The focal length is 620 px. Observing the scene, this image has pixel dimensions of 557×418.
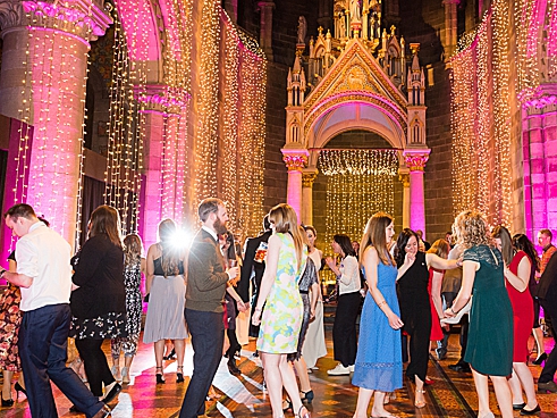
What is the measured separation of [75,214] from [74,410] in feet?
11.0

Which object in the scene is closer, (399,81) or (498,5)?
(498,5)

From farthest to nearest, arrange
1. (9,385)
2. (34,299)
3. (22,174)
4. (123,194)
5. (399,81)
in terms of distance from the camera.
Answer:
(399,81) → (123,194) → (22,174) → (9,385) → (34,299)

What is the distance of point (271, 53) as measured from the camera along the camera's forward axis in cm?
1722

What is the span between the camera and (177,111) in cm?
1148

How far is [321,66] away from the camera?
54.4 ft

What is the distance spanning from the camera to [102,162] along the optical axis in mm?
10663

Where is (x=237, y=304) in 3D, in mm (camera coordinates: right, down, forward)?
(-284, 682, 4496)

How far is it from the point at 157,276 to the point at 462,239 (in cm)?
305

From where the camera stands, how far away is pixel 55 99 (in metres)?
7.46

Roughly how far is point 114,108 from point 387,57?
7457 mm

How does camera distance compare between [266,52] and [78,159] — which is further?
[266,52]

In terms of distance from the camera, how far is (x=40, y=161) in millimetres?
7380

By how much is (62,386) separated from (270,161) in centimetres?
1343

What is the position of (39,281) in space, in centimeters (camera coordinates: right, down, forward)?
(-143, 43, 389)

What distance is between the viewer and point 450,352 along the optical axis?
8033mm

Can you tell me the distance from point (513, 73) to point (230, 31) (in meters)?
6.67

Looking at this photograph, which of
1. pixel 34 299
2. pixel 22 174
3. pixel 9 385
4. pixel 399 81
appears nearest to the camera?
pixel 34 299

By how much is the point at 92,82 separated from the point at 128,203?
6003 millimetres

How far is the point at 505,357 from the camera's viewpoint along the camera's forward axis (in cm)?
388

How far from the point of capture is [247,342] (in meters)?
8.75

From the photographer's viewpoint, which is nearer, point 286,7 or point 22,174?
point 22,174

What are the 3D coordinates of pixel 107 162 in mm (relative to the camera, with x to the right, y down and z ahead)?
(-2906, -797, 10825)
